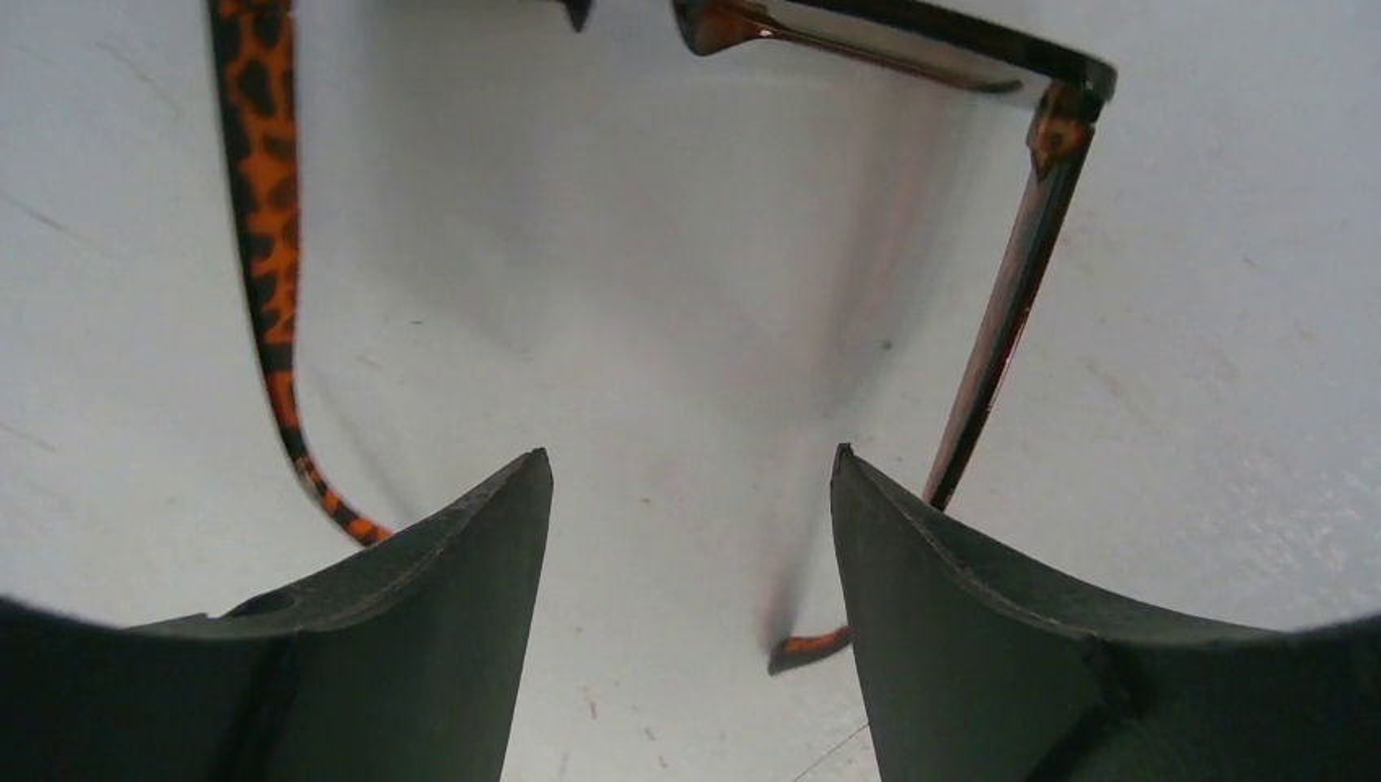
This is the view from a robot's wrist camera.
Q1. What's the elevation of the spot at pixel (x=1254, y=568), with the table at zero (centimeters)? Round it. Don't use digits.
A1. Zero centimetres

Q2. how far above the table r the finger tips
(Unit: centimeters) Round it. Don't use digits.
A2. Two centimetres

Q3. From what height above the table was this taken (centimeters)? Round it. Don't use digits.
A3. Fifteen centimetres

